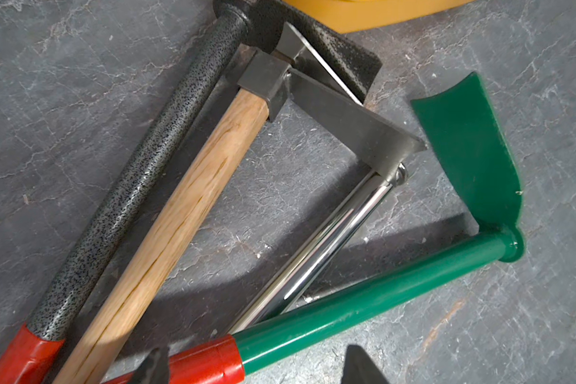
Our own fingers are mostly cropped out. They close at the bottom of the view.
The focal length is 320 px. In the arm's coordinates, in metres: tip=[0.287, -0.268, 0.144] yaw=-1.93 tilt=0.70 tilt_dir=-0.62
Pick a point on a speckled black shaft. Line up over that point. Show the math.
Speckled black shaft: at (52, 317)
Where the gripper would land: (212, 309)
Offset right in the picture ≈ -0.093 m
Offset up in the picture ≈ 0.003 m
Picture right, in the arm's axes = (cos(yaw), sin(yaw)) = (cos(-1.93), sin(-1.93)) = (-0.352, -0.936)
Picture up, in the arm's axes = (-sin(yaw), cos(yaw)) = (0.936, -0.352)
Move = offset right × picture right + offset up × picture up = -0.093 × (-0.352, -0.936) + 0.003 × (0.936, -0.352) = (0.036, 0.086) m
Target = tip + move = (0.287, -0.268) + (0.036, 0.086) = (0.323, -0.182) m
Length of the move = √(0.036² + 0.086²) = 0.093 m
Already lined up (within 0.02 m)? 0.093 ≥ 0.02, so no
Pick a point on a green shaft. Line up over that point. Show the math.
Green shaft: at (271, 340)
Where the gripper would land: (212, 309)
Offset right in the picture ≈ 0.030 m
Offset up in the picture ≈ -0.011 m
Picture right, in the arm's axes = (cos(yaw), sin(yaw)) = (cos(-1.93), sin(-1.93)) = (-0.352, -0.936)
Picture up, in the arm's axes = (-sin(yaw), cos(yaw)) = (0.936, -0.352)
Move = offset right × picture right + offset up × picture up = 0.030 × (-0.352, -0.936) + (-0.011) × (0.936, -0.352) = (-0.021, -0.024) m
Target = tip + move = (0.287, -0.268) + (-0.021, -0.024) = (0.266, -0.292) m
Length of the move = √((-0.021)² + (-0.024)²) = 0.032 m
Already lined up (within 0.02 m)? 0.032 ≥ 0.02, so no
